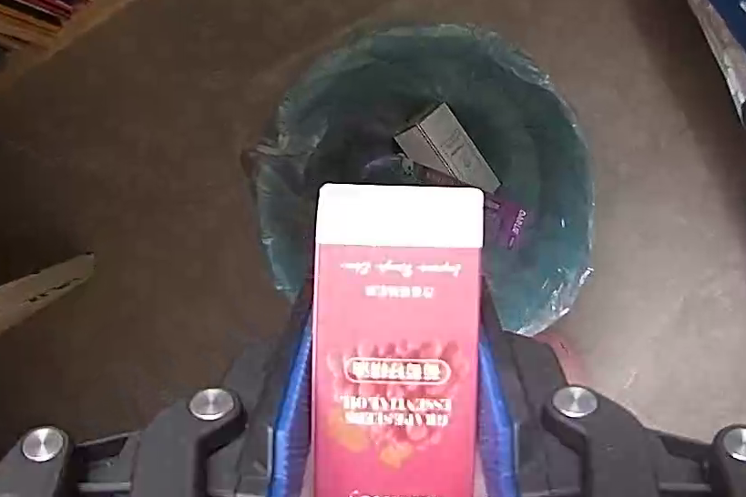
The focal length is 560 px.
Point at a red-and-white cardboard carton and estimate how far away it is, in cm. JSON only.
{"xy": [393, 383], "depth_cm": 9.1}
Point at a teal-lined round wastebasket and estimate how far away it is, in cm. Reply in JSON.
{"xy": [537, 110], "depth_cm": 42.1}
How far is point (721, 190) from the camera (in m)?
0.674
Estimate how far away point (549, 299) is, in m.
0.380
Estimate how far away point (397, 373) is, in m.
0.091
